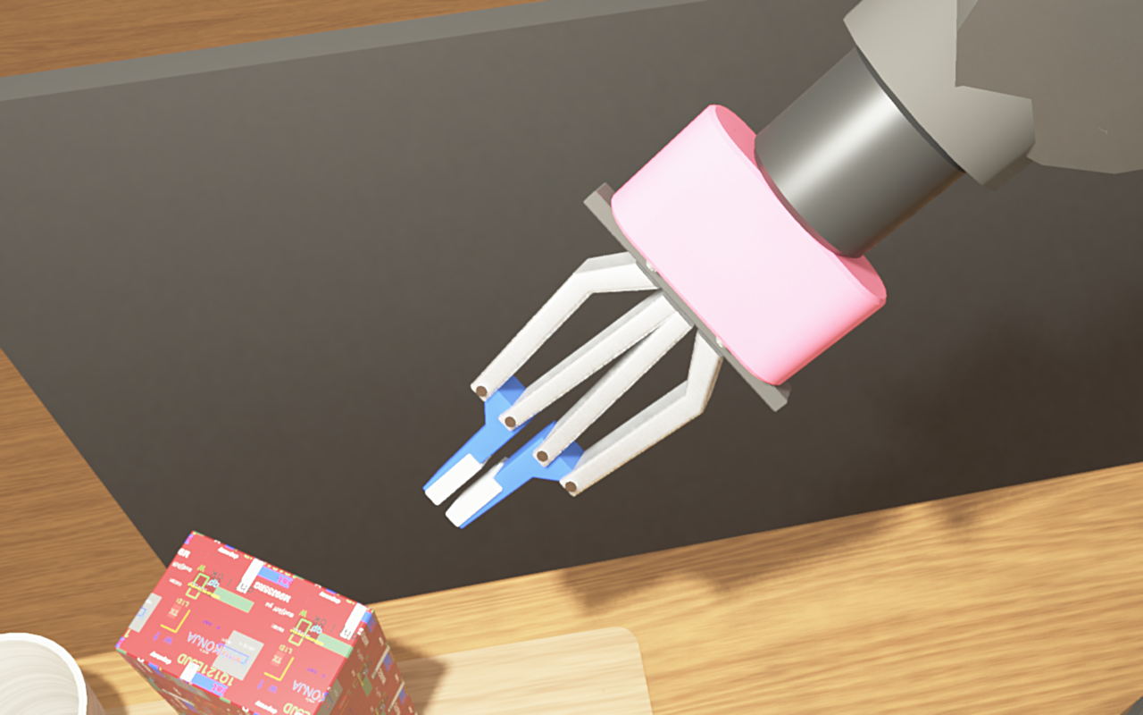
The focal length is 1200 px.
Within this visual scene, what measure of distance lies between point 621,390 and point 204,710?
0.26 meters

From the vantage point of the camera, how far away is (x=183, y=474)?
3.532ft

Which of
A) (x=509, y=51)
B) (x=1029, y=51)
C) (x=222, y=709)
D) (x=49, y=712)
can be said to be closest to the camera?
(x=1029, y=51)

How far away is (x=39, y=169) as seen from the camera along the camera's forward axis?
0.74 metres

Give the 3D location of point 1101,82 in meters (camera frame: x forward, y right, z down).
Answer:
(0.315, 0.139, -0.072)

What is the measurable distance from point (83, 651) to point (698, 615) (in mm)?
1191

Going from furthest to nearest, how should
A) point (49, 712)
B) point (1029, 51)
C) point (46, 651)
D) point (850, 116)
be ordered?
point (49, 712) → point (46, 651) → point (850, 116) → point (1029, 51)

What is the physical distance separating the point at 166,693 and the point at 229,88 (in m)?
0.36

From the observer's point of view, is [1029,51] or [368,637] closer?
[1029,51]

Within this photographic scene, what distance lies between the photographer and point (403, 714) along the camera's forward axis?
61.0 centimetres

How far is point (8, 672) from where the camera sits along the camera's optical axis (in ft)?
1.92

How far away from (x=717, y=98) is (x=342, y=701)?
1.566ft

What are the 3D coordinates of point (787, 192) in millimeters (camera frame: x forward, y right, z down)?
(358, 64, -49)

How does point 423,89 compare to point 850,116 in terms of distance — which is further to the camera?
point 423,89

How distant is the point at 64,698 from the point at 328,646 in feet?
0.67

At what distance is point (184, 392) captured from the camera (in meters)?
0.97

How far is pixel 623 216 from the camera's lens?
386mm

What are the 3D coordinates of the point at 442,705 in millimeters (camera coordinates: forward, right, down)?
(646, -70, 188)

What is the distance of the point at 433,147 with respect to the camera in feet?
2.60

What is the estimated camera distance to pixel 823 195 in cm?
35.4

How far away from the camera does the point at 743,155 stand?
36.7 centimetres

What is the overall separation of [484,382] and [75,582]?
1412 millimetres
